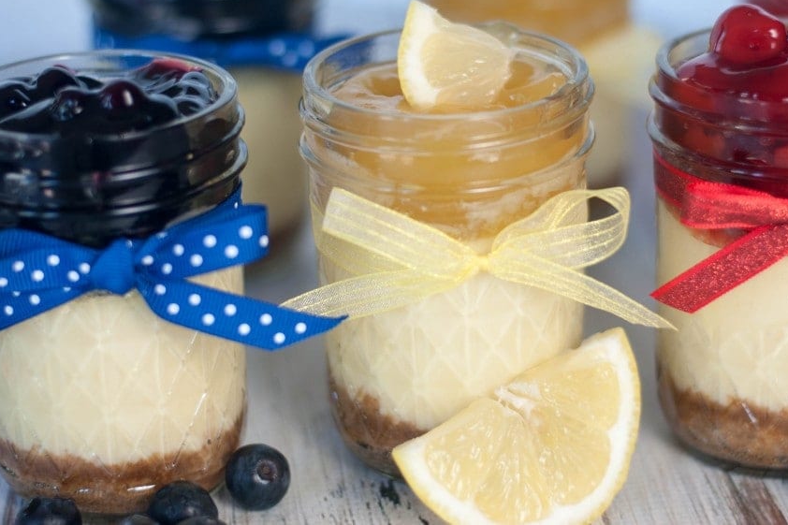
Input: Okay, and how long is the jar with lemon topping seen at (451, 194)?
Output: Around 0.110 m long.
Input: Set the gripper width for the jar with lemon topping seen at (451, 194): how wide is it?
Output: My estimate is 0.067 m.
Input: Check whether the width of the lemon slice seen at (449, 60) is under 0.06 m.
Output: yes
Input: What's the distance to the jar with lemon topping seen at (451, 194) from the camera position?
Output: I'd say 0.468 m.
